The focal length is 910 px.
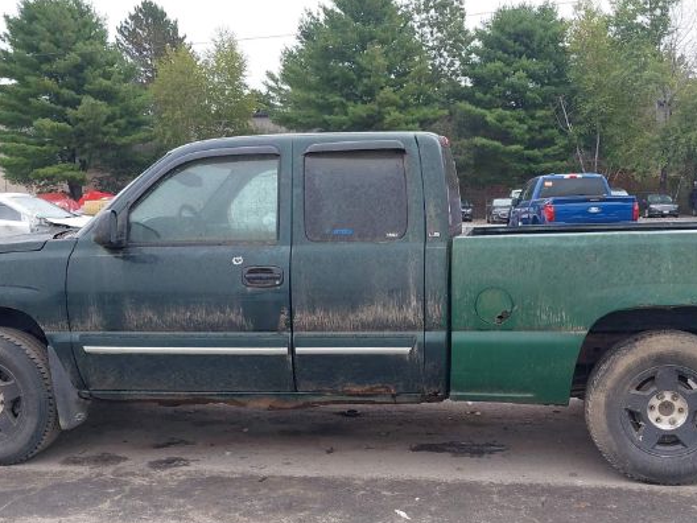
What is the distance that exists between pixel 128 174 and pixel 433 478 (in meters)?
40.2

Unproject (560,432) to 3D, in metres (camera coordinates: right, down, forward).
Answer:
(1.47, 1.18, 6.21)

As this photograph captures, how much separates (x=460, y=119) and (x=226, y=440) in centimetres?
4066

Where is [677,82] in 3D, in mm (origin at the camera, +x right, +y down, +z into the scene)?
(16099, -8724, 44650)

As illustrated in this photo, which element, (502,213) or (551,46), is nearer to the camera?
(502,213)

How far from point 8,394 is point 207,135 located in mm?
39720

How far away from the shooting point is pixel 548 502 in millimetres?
4816

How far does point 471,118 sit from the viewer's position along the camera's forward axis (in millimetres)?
45016

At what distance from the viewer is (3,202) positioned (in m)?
18.0

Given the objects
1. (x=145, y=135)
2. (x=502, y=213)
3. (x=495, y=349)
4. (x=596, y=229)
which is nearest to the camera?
(x=495, y=349)

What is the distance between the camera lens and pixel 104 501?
502 cm

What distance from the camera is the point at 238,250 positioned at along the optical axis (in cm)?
529

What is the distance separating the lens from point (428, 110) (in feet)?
140

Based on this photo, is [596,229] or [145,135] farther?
[145,135]

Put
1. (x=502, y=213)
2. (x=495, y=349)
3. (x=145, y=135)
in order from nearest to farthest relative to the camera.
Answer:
(x=495, y=349), (x=502, y=213), (x=145, y=135)

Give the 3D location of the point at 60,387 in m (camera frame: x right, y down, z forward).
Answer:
(-1.74, 0.76, 5.54)

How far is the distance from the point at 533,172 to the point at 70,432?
39.2 m

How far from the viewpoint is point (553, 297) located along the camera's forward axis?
198 inches

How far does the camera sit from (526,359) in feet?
16.7

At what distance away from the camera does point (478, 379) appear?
5157mm

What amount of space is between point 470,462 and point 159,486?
188 cm

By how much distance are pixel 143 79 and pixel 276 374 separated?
70.6 metres

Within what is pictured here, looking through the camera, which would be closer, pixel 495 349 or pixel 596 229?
pixel 495 349
